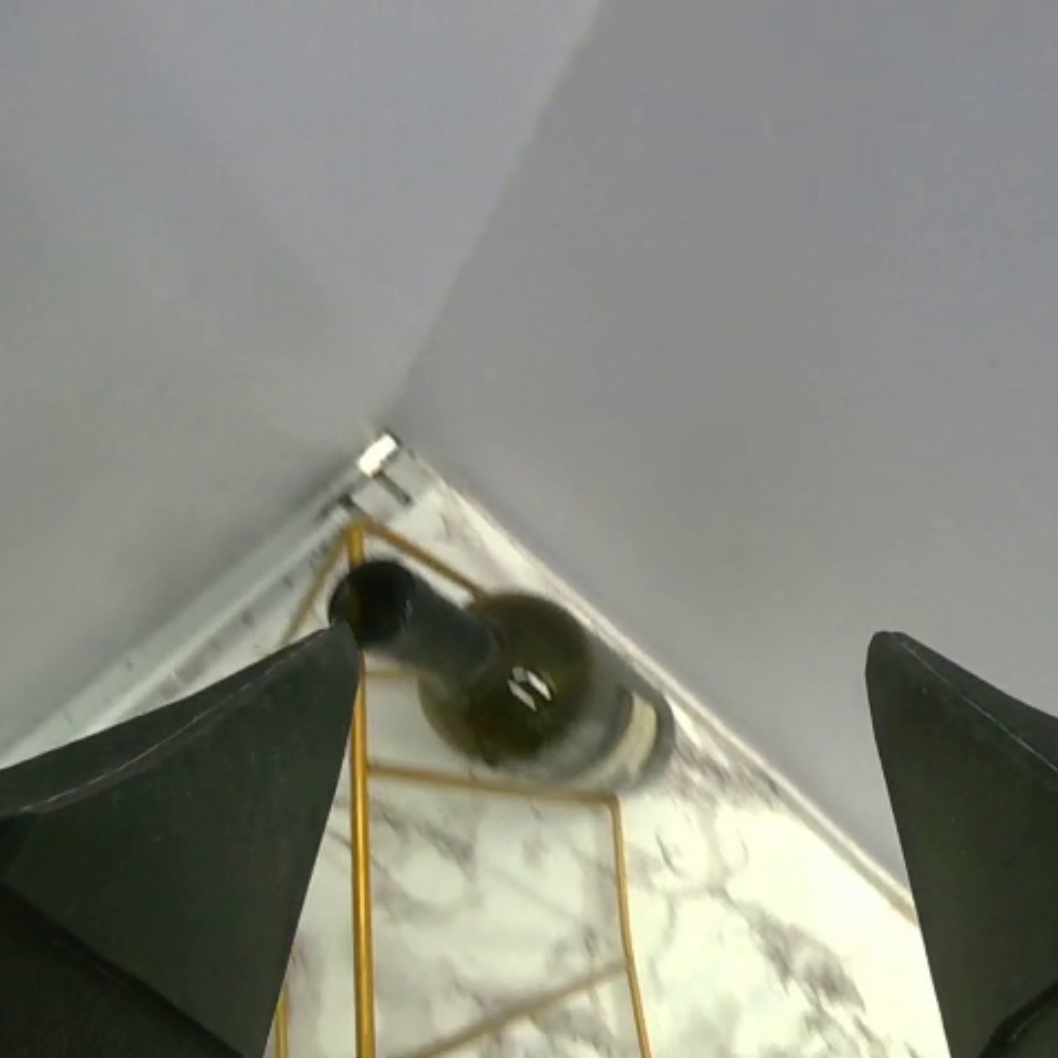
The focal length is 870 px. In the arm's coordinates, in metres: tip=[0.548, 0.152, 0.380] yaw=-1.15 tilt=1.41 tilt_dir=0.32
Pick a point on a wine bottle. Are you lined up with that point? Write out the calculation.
Wine bottle: pixel (526, 694)
Where the gripper would land if it went straight down: (247, 884)
Error right in the image: about 0.062 m
Error up in the image: about 0.055 m
Image right, in the arm's axes = (cos(yaw), sin(yaw)) = (cos(-1.15), sin(-1.15)) = (0.408, -0.913)
Image up, in the arm's axes = (-sin(yaw), cos(yaw)) = (0.913, 0.408)
Move = error right * image right + error up * image up = 0.062 * (0.408, -0.913) + 0.055 * (0.913, 0.408) = (0.076, -0.034) m
New position = tip + move = (0.548, 0.152) + (0.076, -0.034) = (0.624, 0.118) m
Length of the move = sqrt(0.076^2 + (-0.034)^2) = 0.083 m
Lined up (within 0.02 m)? 0.083 >= 0.02, so no
